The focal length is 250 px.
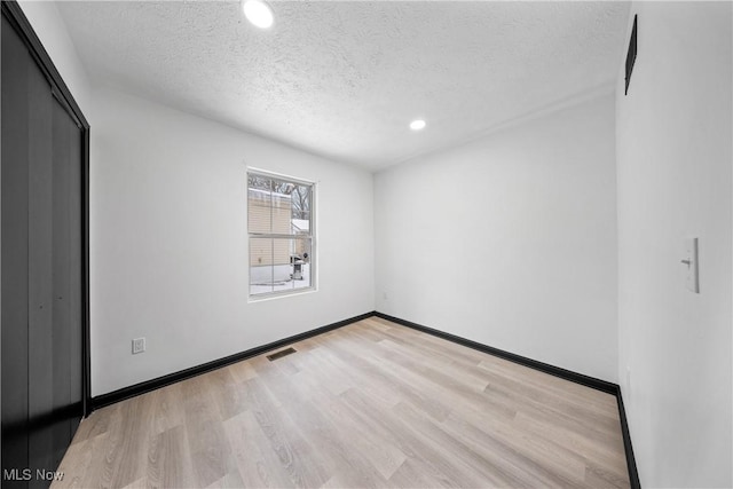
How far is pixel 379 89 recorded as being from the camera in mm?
2012

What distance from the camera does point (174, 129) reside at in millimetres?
2273

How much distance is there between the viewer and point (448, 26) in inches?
56.5

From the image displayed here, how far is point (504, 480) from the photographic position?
1312 millimetres

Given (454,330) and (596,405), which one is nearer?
(596,405)

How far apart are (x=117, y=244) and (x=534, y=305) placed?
3.67 meters

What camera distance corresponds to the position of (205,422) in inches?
68.3

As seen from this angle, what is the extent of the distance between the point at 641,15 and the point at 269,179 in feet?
10.2

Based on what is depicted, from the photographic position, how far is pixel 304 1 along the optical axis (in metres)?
1.29

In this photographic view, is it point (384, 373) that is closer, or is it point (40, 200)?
point (40, 200)

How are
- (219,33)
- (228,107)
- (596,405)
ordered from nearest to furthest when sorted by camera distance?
(219,33), (596,405), (228,107)

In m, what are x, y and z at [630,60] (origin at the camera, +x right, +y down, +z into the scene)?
(1.47, -1.03, 1.39)

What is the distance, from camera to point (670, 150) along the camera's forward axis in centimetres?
81

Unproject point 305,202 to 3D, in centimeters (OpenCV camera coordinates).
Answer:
(-84, -58, 344)

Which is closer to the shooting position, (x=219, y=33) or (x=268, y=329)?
(x=219, y=33)

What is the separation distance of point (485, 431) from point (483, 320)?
1.32 metres

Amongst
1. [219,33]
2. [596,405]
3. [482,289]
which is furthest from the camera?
[482,289]

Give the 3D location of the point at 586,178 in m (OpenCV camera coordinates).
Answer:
(1.87, -0.56, 2.12)

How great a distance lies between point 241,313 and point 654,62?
3.32 meters

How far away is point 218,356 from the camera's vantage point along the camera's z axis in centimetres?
251

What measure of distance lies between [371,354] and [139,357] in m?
2.08

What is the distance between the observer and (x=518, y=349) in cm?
253

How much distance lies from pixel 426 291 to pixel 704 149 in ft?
9.64
